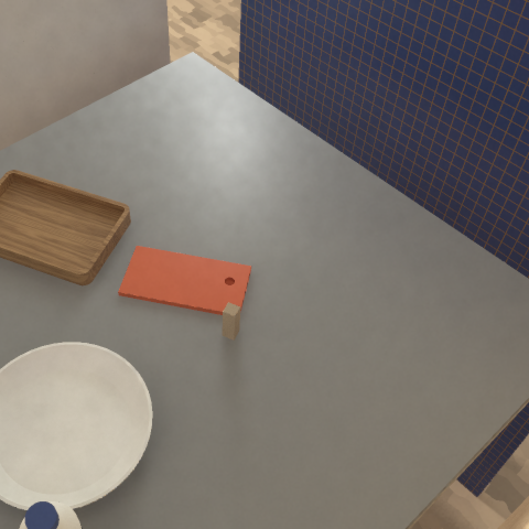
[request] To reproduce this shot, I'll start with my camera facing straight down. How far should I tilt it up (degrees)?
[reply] 39°
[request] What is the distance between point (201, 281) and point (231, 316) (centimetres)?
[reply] 11.0 cm
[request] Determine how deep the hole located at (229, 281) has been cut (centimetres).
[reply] 0.7 cm
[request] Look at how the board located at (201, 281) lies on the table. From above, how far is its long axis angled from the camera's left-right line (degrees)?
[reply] 10°
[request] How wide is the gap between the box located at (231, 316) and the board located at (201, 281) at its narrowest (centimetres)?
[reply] 1.6 cm
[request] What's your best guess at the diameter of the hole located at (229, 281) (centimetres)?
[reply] 1.4 cm
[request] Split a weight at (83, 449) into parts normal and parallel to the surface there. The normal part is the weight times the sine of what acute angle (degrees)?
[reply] 90°
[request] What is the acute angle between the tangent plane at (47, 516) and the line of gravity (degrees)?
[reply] 90°
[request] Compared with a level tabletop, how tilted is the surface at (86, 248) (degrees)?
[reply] 0°
